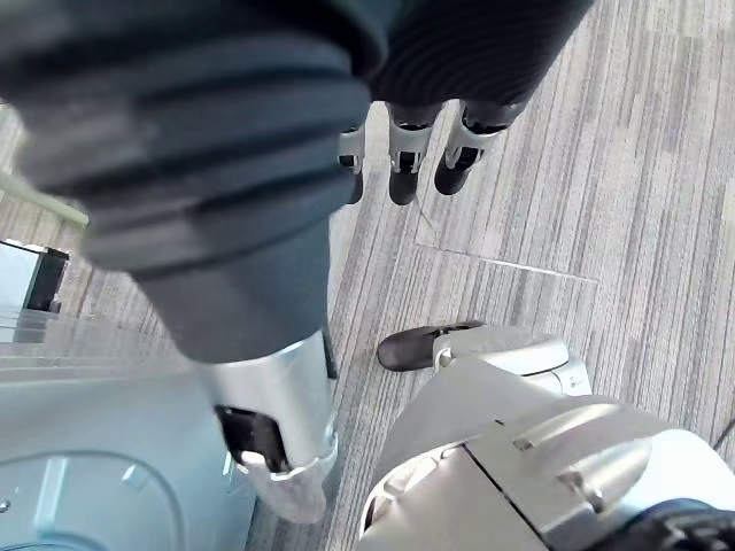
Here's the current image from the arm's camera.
Which sits closer to the camera, the surface at (662,233) or the surface at (89,460), in this frame? Closer: the surface at (89,460)
Q: distance between the surface at (84,308) and the surface at (649,402)? My estimate is 101.6 cm.
distance camera the surface at (649,402) It's about 53.7 cm away.
does the surface at (619,254) sit further than 100 cm away from the lens no
Is it the case that the surface at (500,235) is closer to the camera than the surface at (605,497)? no
Can you tell how far the surface at (84,308) is from the camera? Maybe 68.7 cm.
